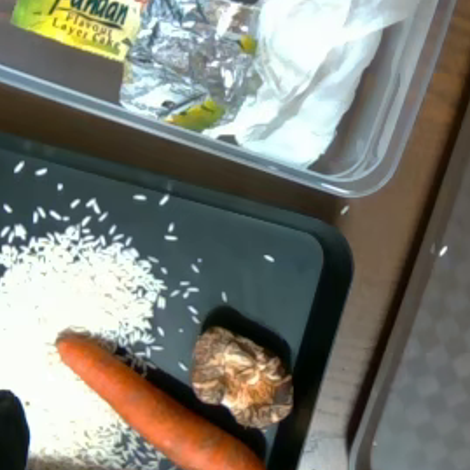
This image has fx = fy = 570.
(1) If the carrot is struck on the side facing toward the white tissue, which way does it get knocked from the camera's view, right or left?
Solution: left
(2) In pixel coordinates with the origin at the top-left and y increasing downward, which has the smaller y value: the carrot or the white tissue?
Solution: the white tissue
(3) Where should a robot be, right or left of the white tissue, to push it away from the side edge of the picture it's nearest?
Solution: right
(4) If you crop this photo a little at a time from the bottom edge, which of the white tissue or the carrot gets cut off first?
Solution: the carrot
